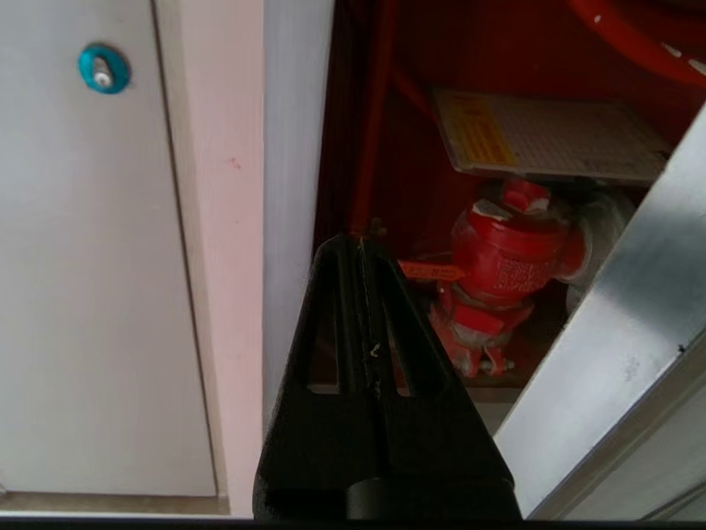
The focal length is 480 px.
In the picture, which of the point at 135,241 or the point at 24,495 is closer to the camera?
the point at 135,241

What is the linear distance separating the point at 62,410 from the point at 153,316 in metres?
0.339

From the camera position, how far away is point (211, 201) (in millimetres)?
570

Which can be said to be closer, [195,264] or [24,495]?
[195,264]

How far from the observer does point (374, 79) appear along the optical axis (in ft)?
1.286

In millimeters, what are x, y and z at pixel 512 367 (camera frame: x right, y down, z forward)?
(178, 116, 553)

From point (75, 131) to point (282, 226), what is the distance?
1.074 ft

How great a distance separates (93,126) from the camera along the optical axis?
0.513 metres

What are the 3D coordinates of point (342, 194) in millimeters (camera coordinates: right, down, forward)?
(-12, -67, 459)

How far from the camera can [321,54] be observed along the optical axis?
28.4 centimetres

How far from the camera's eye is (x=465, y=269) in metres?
0.478

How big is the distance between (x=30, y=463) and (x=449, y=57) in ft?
3.733

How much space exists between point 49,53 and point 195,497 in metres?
1.016

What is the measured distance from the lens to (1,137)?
512 mm

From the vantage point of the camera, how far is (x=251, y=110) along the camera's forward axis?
503 mm

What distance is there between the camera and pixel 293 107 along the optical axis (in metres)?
0.304

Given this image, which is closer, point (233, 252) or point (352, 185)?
point (352, 185)
